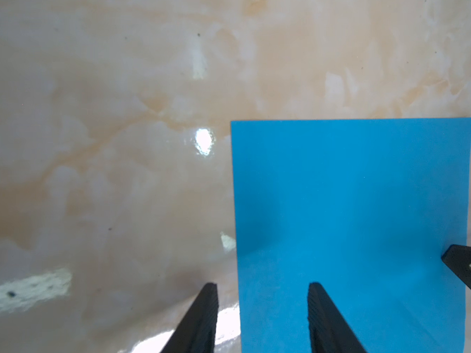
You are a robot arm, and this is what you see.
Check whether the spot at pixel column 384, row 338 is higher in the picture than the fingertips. no
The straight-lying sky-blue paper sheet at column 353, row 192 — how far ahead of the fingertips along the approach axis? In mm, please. 50 mm
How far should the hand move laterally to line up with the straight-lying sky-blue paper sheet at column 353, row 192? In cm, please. 5.0 cm right
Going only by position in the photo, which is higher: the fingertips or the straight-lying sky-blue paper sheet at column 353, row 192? the straight-lying sky-blue paper sheet at column 353, row 192
